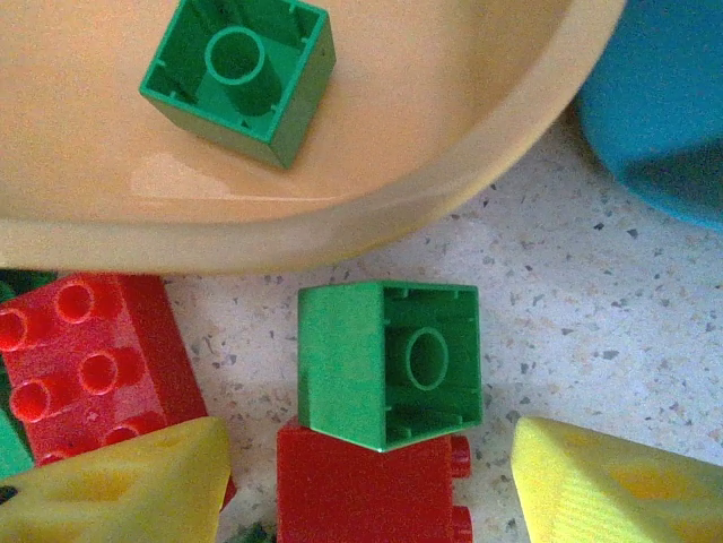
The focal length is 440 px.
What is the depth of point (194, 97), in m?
0.109
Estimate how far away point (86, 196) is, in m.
0.117
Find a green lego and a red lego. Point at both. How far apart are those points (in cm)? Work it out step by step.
Green lego: at (395, 368), depth ~ 9.0 cm
Red lego: at (347, 492), depth ~ 9.5 cm
Offset across the image ~ 3.0 cm
Depth offset = 9.5 - 9.0 = 0.5 cm
Straight-line distance = sqrt(offset across the image**2 + depth offset**2) = sqrt(3.0**2 + 0.5**2) = 3.0 cm
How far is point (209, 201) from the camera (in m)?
0.115
